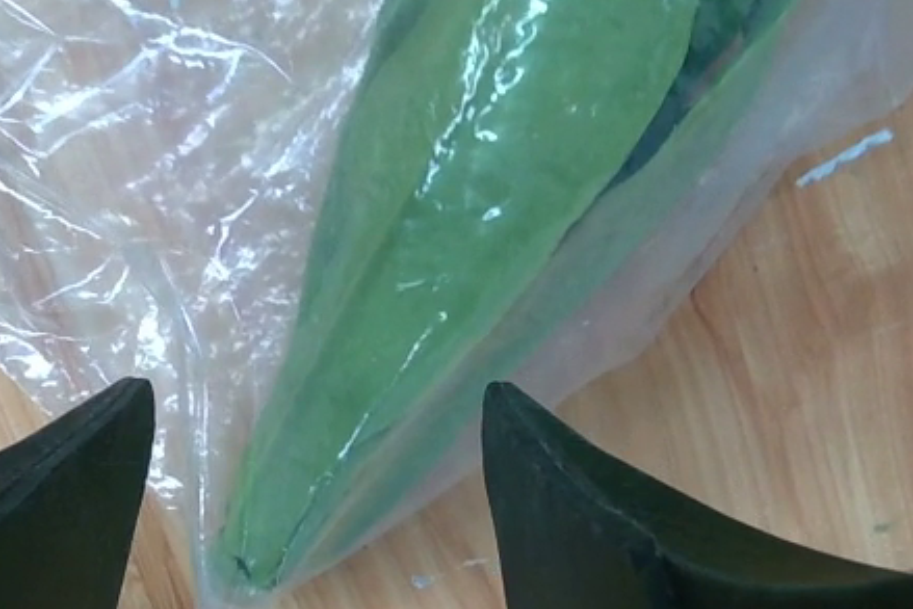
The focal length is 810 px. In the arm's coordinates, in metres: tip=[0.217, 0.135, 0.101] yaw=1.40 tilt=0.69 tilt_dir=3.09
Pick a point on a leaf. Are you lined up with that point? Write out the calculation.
Leaf: at (523, 117)
Where the gripper would land if lowered straight down: (335, 356)
Error right in the image ≈ 0.038 m
Error up in the image ≈ 0.051 m
Image right, in the arm's axes = (cos(yaw), sin(yaw)) = (cos(1.40), sin(1.40)) = (0.170, 0.985)
Image up, in the arm's axes = (-sin(yaw), cos(yaw)) = (-0.985, 0.170)
Move = error right * image right + error up * image up = 0.038 * (0.170, 0.985) + 0.051 * (-0.985, 0.170) = (-0.044, 0.046) m
New position = tip + move = (0.217, 0.135) + (-0.044, 0.046) = (0.173, 0.181) m
Length of the move = sqrt((-0.044)^2 + 0.046^2) = 0.064 m
Lined up (within 0.02 m)? 0.064 >= 0.02, so no
